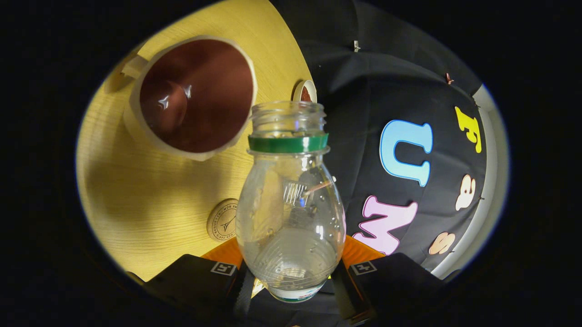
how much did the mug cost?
i can't tell the mug's price from a photo.
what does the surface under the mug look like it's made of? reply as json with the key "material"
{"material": "wood"}
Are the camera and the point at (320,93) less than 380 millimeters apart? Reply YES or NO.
NO.
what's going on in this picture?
a gripper is at a clear, empty bottle with a green ring round its neck, with a mug on a table and colourful letters on black cloth behind it.
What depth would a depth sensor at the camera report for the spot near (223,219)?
Around 264 millimeters.
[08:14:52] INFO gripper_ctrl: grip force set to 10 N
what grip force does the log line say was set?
10 N
